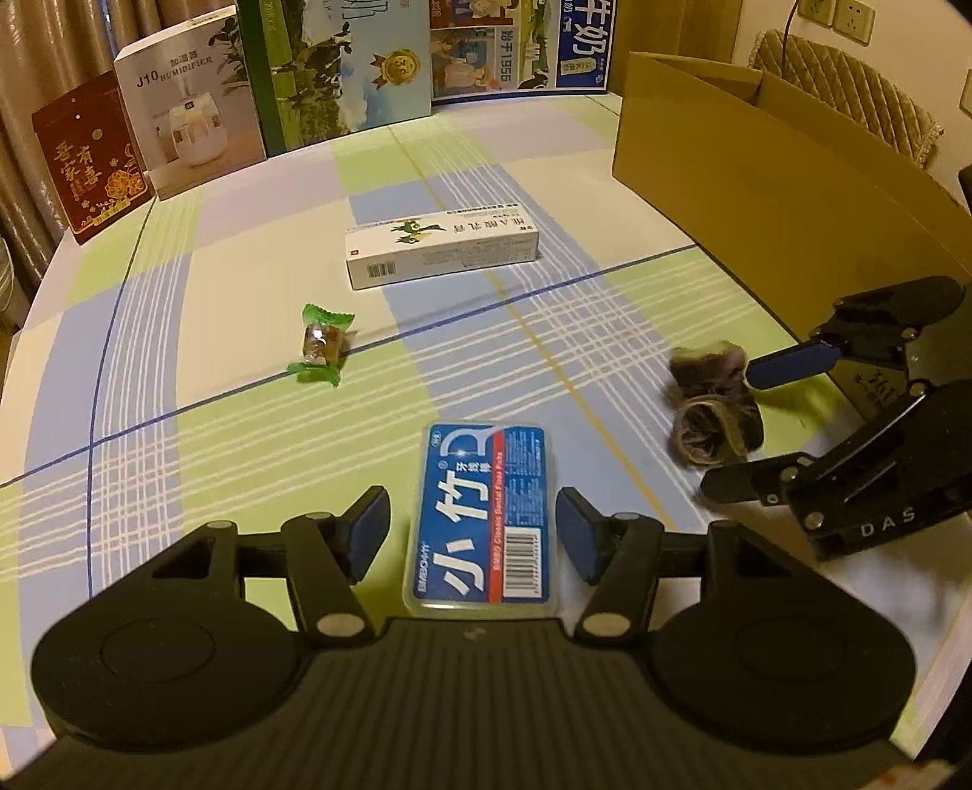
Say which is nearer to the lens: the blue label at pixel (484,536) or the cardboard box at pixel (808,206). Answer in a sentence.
The blue label at pixel (484,536) and the cardboard box at pixel (808,206) differ in depth, and the closer of them is the blue label.
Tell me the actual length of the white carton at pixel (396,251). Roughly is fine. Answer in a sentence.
The object referred to as the white carton at pixel (396,251) is roughly 12 cm long.
